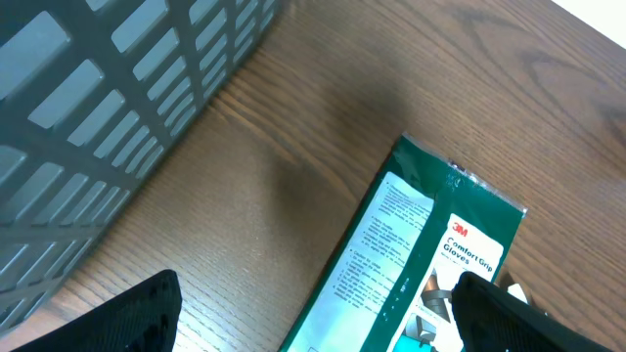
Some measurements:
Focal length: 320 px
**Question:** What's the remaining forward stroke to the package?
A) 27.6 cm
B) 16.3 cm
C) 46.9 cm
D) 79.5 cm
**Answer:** B) 16.3 cm

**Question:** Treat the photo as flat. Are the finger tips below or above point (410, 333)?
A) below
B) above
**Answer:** B) above

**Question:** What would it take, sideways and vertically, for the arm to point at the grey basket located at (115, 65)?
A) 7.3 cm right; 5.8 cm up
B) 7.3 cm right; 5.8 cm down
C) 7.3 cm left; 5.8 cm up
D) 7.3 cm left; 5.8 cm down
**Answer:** C) 7.3 cm left; 5.8 cm up

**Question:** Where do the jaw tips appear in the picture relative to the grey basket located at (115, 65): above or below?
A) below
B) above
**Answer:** A) below

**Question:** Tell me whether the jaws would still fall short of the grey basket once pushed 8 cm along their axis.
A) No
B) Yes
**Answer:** A) No

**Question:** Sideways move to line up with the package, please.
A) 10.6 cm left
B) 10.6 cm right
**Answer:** B) 10.6 cm right

